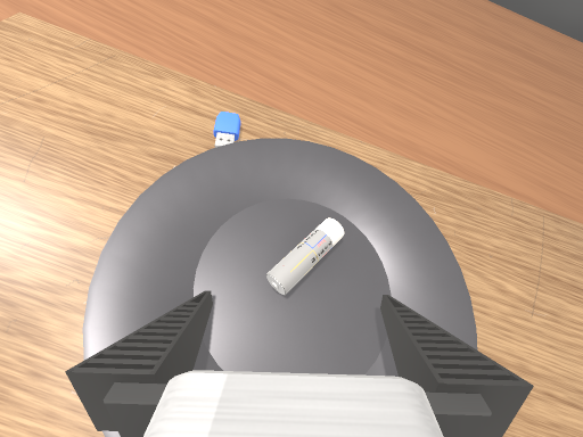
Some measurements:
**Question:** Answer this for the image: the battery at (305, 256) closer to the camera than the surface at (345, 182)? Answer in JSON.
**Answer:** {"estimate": true}

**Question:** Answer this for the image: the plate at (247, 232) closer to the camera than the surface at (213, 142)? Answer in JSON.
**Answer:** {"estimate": true}

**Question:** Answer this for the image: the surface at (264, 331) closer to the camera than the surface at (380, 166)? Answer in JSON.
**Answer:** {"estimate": true}

